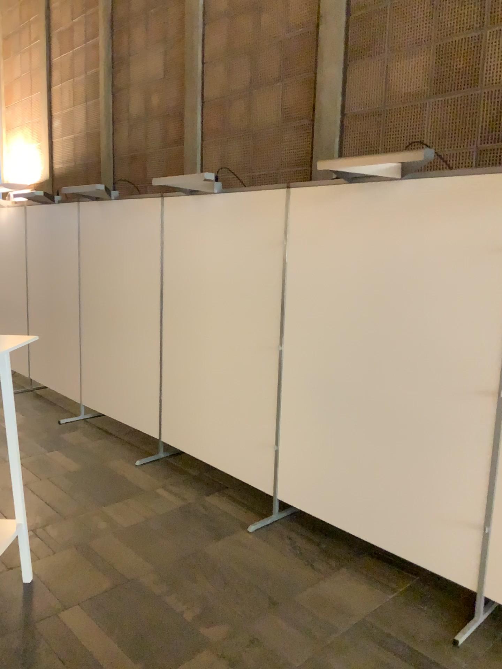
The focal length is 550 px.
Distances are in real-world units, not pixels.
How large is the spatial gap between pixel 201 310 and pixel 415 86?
1.83 meters

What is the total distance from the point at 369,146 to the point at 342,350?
1.09m

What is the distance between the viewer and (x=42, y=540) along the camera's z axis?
2980 millimetres

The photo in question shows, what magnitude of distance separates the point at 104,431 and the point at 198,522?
1.76 m

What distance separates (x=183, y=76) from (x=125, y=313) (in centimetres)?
182

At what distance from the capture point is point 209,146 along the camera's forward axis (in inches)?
152

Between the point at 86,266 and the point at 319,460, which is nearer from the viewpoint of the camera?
the point at 319,460

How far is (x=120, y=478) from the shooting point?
12.4 ft

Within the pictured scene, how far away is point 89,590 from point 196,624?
0.56 m

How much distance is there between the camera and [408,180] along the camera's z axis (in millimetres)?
2514

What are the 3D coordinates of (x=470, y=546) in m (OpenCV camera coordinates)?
(0.97, 0.96, 2.43)

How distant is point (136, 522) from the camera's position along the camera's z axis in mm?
3199

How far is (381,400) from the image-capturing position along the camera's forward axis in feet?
8.87

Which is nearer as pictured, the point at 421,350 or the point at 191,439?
the point at 421,350

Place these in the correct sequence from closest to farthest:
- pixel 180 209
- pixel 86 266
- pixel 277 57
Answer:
pixel 277 57 < pixel 180 209 < pixel 86 266

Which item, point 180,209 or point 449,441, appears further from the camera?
point 180,209

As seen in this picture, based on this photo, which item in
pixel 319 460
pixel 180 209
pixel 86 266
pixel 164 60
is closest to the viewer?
pixel 319 460

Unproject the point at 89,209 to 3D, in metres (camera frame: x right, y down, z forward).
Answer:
(-1.37, -1.01, 4.72)

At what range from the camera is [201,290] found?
3646mm

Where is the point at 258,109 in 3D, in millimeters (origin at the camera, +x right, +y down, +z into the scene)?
(56, -1370, 3492)

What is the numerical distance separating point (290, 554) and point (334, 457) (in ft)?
1.84

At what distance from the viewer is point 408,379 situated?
259 centimetres

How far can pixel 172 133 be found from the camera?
4176 mm
